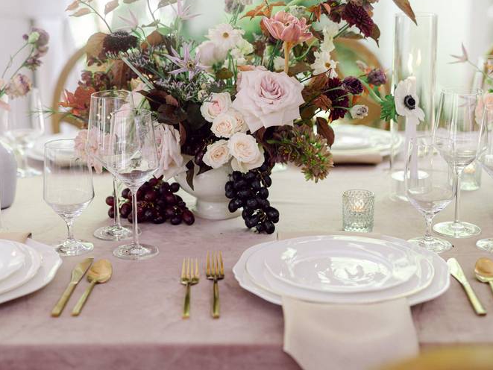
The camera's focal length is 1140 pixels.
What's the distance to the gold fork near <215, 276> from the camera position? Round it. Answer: 5 ft
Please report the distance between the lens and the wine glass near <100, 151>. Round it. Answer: 5 ft
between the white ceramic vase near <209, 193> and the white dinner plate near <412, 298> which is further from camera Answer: The white ceramic vase
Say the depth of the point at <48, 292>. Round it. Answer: 5 ft
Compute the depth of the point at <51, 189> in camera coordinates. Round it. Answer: 5 ft
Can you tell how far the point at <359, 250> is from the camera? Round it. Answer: 5 ft
